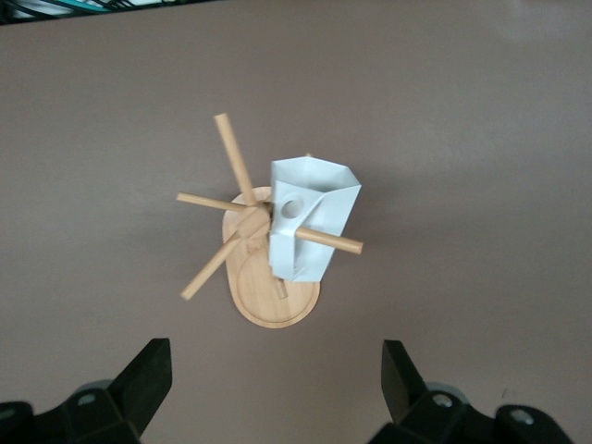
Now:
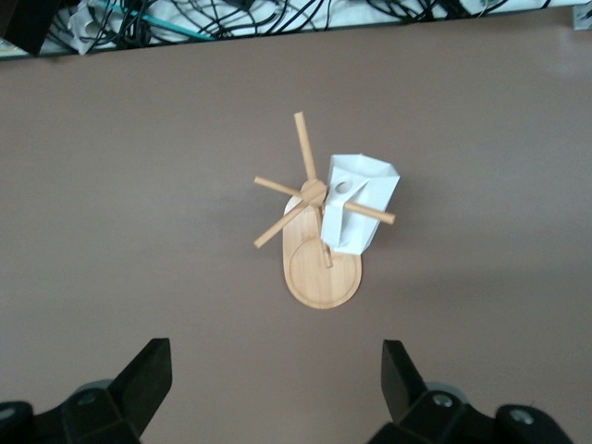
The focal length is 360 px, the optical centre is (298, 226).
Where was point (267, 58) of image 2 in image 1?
[181, 35]
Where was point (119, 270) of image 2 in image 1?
[23, 315]
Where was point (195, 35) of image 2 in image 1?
[81, 6]
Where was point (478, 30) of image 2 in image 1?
out of view
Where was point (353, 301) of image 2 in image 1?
[313, 314]
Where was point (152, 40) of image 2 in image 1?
[19, 13]
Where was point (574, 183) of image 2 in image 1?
[533, 160]
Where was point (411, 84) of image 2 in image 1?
[355, 59]
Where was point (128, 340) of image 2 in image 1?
[48, 397]
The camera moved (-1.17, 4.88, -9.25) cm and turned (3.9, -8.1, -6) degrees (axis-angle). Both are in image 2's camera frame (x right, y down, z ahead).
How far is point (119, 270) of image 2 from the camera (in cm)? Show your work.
In image 1: (23, 315)
Lens distortion: small
With the camera's turn undone = (23, 315) rotated by (-3.9, 8.1, 6) degrees = (85, 307)
Disparity in y = 307 - 270 = 37 px
Pixels from centre = 307 - 226 = 81 px
Depth = (focal length · move down - pixels from centre · move ahead) / disparity = (360 · 4.88 - 81 · (-9.25)) / 37 = (1756.8 - (-749.25)) / 37 = 2506.05 / 37 = 67.7 cm
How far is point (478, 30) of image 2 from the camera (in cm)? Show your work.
In image 1: out of view, so can't triangulate
Depth ≈ 62.0 cm
